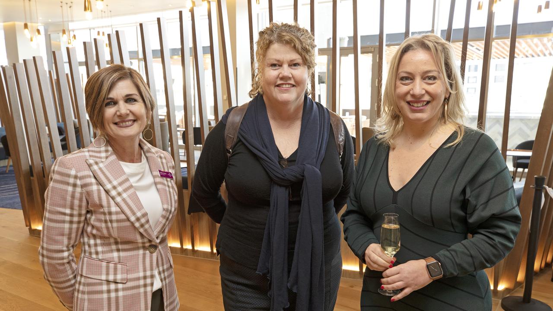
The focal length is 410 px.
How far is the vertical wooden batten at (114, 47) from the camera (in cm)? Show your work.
Endpoints: (111, 33), (115, 64)
Actual span ≈ 33.3 cm
Span in the image = √((115 − 111)² + (64 − 33)²) = 31 px
Distance = focal length × actual span / span in the image = 410 × 33.3 / 31 = 440.4 cm
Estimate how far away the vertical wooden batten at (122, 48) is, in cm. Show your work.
Endpoints: (118, 30), (126, 66)
Actual span ≈ 39.0 cm
Span in the image = √((126 − 118)² + (66 − 30)²) = 37 px
Distance = focal length × actual span / span in the image = 410 × 39.0 / 37 = 432.2 cm
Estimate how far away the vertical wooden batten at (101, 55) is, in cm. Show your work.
Endpoints: (98, 38), (102, 68)
Actual span ≈ 32.9 cm
Span in the image = √((102 − 98)² + (68 − 38)²) = 30 px
Distance = focal length × actual span / span in the image = 410 × 32.9 / 30 = 449.6 cm
